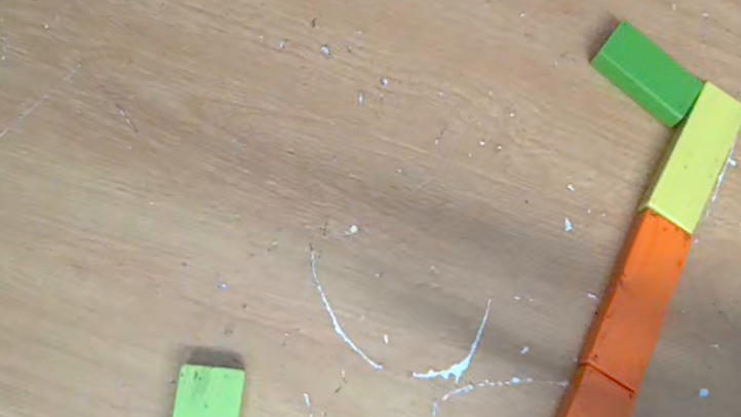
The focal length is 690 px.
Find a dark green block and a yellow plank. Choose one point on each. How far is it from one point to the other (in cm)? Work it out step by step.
Dark green block: at (646, 73), depth ~ 40.6 cm
Yellow plank: at (699, 168), depth ~ 39.4 cm
Gap in the image plane ~ 5.8 cm
Depth gap = 40.6 - 39.4 = 1.2 cm
Total distance = sqrt(gap in the image plane**2 + depth gap**2) = sqrt(5.8**2 + 1.2**2) = 5.9 cm
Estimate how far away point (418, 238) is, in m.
0.369
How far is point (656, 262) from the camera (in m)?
0.374
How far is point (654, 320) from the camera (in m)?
0.365
